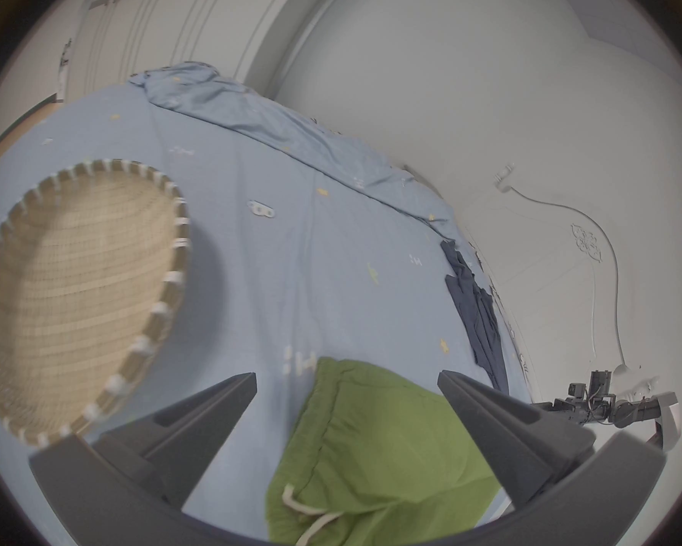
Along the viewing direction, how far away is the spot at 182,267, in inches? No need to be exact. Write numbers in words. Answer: five inches
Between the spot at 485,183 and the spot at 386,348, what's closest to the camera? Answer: the spot at 386,348
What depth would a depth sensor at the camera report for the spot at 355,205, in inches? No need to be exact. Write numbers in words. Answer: twenty inches
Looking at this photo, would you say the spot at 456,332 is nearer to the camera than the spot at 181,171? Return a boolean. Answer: false
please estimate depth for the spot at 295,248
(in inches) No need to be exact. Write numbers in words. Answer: twelve inches
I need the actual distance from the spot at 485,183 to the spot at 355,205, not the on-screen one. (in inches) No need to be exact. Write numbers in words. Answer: forty-nine inches
